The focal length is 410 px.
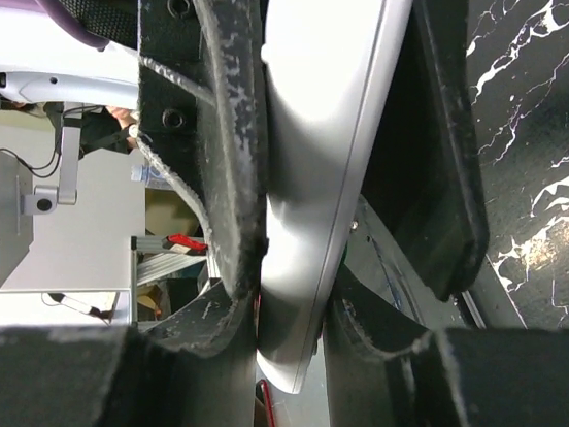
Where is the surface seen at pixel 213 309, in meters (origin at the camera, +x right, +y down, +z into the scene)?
(-0.015, 0.021, 0.089)

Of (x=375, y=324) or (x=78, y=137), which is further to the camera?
(x=78, y=137)

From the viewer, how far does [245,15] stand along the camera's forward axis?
7.1 cm

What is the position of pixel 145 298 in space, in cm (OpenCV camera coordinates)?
(-82.2, 50.4, 243.0)

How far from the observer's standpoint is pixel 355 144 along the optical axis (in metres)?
0.072

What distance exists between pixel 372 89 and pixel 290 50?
16 millimetres

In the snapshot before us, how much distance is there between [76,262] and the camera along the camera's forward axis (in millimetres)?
2193

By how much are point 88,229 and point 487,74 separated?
2.371m

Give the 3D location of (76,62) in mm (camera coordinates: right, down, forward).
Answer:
(-139, -101, 270)

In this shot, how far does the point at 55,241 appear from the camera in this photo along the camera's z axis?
2177 mm

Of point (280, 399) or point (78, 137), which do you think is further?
point (78, 137)

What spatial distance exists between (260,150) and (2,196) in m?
0.641

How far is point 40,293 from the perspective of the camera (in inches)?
82.91

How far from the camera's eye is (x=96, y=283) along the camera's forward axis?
2.201 metres

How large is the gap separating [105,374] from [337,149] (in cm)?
5.3

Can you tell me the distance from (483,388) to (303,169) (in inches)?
2.13

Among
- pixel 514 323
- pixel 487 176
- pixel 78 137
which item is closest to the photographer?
pixel 514 323

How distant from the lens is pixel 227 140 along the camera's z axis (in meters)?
0.064

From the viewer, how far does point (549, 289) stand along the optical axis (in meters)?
0.258

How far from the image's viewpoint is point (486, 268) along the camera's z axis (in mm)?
302

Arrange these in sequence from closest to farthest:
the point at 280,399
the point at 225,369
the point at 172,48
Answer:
the point at 225,369 → the point at 172,48 → the point at 280,399

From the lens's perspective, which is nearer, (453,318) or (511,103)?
(511,103)

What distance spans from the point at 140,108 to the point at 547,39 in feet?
0.936
